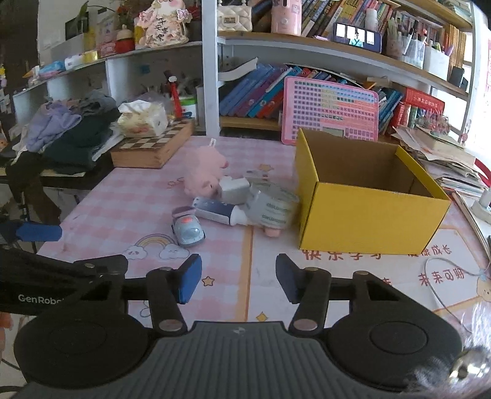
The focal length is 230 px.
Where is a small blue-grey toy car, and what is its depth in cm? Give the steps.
Position in the image: (188, 229)
Opposite edges: (178, 207), (193, 245)
Span in the image = sqrt((193 - 178)**2 + (245 - 207)**2) = 41 px
Physical span ~ 6.1 cm
Depth = focal length * physical span / span in the image = 230 * 6.1 / 41 = 34.2 cm
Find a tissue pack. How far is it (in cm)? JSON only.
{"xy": [143, 120], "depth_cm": 52.9}
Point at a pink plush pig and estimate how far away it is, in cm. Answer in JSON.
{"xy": [204, 175], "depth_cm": 39.8}
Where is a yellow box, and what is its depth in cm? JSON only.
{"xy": [368, 215], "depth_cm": 28.3}
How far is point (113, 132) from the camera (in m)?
0.587
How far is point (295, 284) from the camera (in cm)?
9.0
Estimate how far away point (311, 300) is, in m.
0.068
